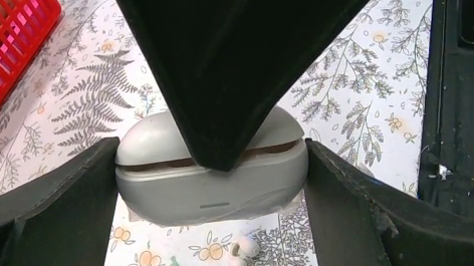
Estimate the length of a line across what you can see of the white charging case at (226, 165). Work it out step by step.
Actual span ≈ 6.3 cm
Opposite edges: (117, 170), (307, 163)
Span in the image = √((307 − 117)² + (170 − 163)²) = 190 px
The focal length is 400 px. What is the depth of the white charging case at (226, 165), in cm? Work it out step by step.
Depth = focal length × actual span ÷ span in the image = 400 × 6.3 ÷ 190 = 13.3 cm
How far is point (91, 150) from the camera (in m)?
0.129
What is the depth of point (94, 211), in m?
0.116
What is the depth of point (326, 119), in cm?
35.1
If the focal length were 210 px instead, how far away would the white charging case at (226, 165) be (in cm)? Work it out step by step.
Depth = focal length × actual span ÷ span in the image = 210 × 6.3 ÷ 190 = 7.0 cm
